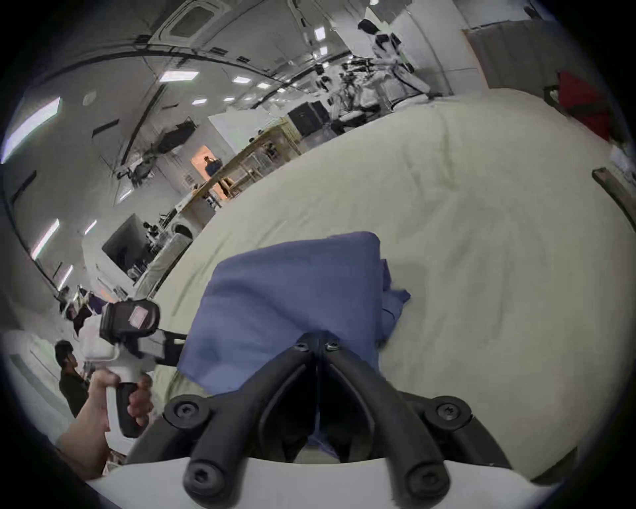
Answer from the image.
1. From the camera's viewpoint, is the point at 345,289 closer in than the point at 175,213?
yes
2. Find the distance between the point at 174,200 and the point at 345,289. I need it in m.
8.566 meters
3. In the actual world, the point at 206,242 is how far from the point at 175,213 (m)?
2.198 meters
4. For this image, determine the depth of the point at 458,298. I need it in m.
0.109 meters
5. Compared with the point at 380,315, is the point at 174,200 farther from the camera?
yes
